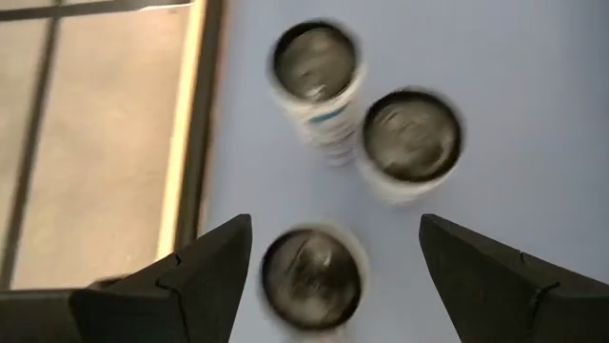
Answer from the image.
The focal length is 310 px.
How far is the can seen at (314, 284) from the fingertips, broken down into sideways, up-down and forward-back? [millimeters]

Move 7 mm to the left, 48 mm down and 27 mm forward.

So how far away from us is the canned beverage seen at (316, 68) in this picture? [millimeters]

The depth is 177 mm.

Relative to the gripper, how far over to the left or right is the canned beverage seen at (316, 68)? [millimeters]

5 mm to the left, more or less.

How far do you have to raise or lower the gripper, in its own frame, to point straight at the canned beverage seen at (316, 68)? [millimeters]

52 mm up.

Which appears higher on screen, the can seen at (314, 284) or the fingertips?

In the camera image, the fingertips appear higher than the can seen at (314, 284).

